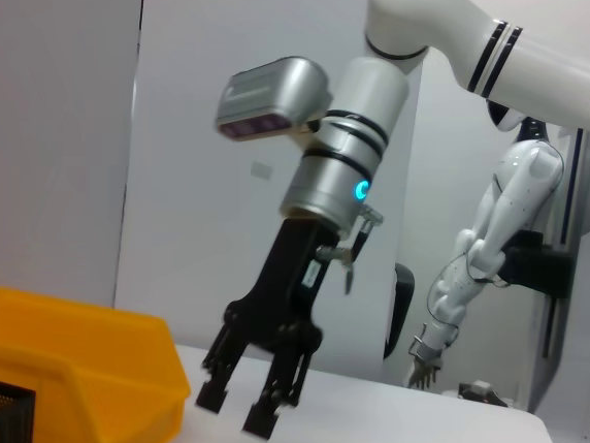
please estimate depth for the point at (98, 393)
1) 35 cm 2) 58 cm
2
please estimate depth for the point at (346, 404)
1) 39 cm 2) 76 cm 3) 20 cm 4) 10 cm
2
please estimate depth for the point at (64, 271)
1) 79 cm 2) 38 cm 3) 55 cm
1
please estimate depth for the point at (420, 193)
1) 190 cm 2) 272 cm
2
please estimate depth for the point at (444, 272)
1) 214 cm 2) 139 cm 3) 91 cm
1
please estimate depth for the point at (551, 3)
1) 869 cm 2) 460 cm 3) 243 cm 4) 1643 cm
3
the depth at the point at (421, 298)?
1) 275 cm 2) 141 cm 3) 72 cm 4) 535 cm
1
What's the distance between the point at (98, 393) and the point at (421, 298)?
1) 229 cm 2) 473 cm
1
